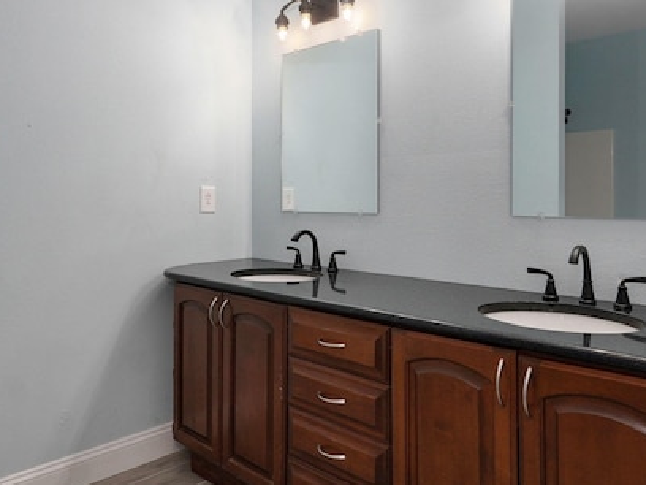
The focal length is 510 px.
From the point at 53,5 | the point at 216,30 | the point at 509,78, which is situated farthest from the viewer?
the point at 216,30

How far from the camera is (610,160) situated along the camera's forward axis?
5.10 ft

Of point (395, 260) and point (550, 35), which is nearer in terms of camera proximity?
point (550, 35)

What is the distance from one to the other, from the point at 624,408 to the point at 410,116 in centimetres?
138

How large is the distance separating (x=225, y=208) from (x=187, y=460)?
48.5 inches

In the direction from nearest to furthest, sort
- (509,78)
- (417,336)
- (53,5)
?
(417,336) < (509,78) < (53,5)

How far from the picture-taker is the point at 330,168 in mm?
2442

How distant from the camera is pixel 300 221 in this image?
2621mm

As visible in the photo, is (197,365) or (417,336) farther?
(197,365)

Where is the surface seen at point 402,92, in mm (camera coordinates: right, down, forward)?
(342, -636, 2120)

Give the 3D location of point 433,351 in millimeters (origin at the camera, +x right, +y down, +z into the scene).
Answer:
(299, 290, 1383)

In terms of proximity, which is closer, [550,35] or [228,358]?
[550,35]

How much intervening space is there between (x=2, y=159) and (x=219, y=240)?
3.37 feet

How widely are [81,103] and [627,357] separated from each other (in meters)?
2.21

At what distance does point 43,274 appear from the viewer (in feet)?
7.16

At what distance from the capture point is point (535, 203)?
1.73 metres

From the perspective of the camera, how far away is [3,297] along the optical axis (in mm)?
2089

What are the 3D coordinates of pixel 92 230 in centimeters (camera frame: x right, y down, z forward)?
(-99, -6, 231)

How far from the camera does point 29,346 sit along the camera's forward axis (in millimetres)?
2167

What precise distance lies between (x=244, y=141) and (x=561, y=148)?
1.72 metres

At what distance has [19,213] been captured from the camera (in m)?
2.10

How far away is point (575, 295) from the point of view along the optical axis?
1.65 meters

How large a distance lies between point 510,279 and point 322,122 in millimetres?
1198
